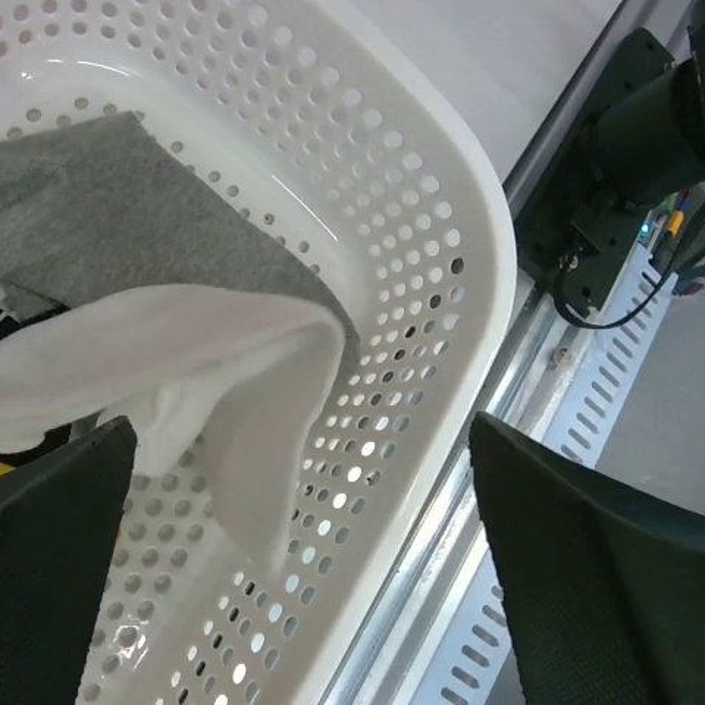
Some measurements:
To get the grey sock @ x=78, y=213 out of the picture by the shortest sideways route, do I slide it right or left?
left

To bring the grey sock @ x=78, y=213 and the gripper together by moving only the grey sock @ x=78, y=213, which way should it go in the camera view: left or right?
right

